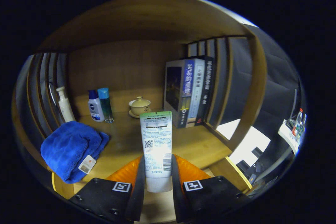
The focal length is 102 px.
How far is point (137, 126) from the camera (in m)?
0.368
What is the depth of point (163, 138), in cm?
12.4
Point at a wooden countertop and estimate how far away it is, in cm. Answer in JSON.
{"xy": [193, 144], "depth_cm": 27.5}
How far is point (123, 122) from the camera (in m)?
0.396
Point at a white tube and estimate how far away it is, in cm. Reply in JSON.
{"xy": [156, 146], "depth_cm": 12.3}
